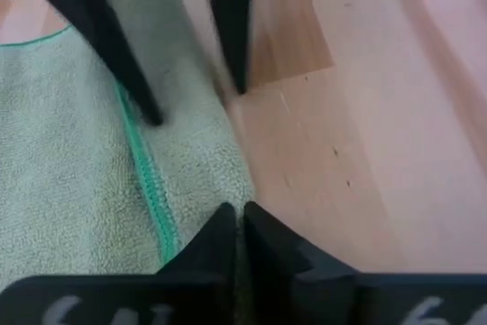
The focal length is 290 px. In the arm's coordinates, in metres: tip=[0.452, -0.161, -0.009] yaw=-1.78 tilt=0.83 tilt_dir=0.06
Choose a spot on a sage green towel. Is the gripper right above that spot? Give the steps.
Sage green towel: at (36, 199)
Going straight down, the gripper lands at: (236, 216)
Error right in the picture ≈ -0.094 m
Error up in the picture ≈ 0.016 m
Picture right, in the arm's axes = (cos(yaw), sin(yaw)) = (cos(-1.78), sin(-1.78)) = (-0.208, -0.978)
Picture up, in the arm's axes = (-sin(yaw), cos(yaw)) = (0.978, -0.208)
Move = error right × picture right + error up × picture up = -0.094 × (-0.208, -0.978) + 0.016 × (0.978, -0.208) = (0.035, 0.089) m
Goal = tip + move = (0.452, -0.161) + (0.035, 0.089) = (0.487, -0.072) m
Distance to move = √(0.035² + 0.089²) = 0.096 m
Lined up (within 0.02 m)? 0.096 ≥ 0.02, so no
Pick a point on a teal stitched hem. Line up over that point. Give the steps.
Teal stitched hem: at (150, 180)
Going straight down, the gripper lands at: (236, 216)
Error right in the picture ≈ -0.035 m
Error up in the picture ≈ 0.017 m
Picture right, in the arm's axes = (cos(yaw), sin(yaw)) = (cos(-1.78), sin(-1.78)) = (-0.208, -0.978)
Picture up, in the arm's axes = (-sin(yaw), cos(yaw)) = (0.978, -0.208)
Move = error right × picture right + error up × picture up = -0.035 × (-0.208, -0.978) + 0.017 × (0.978, -0.208) = (0.024, 0.031) m
Goal = tip + move = (0.452, -0.161) + (0.024, 0.031) = (0.476, -0.130) m
Distance to move = √(0.024² + 0.031²) = 0.039 m
Lined up before moving (within 0.02 m)? 0.039 ≥ 0.02, so no
